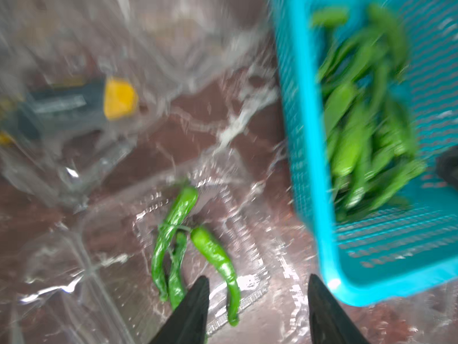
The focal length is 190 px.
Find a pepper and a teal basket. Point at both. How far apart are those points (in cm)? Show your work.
Pepper: pixel (204, 241), depth ≈ 19.0 cm
Teal basket: pixel (393, 255), depth ≈ 16.5 cm
Gap across the image ≈ 16.7 cm
Depth gap = 19.0 - 16.5 = 2.5 cm
Distance = √(gap across the image² + depth gap²) = √(16.7² + 2.5²) = 16.9 cm
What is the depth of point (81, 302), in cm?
17.2
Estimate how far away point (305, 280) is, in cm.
23.2
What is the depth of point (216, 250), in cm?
19.4
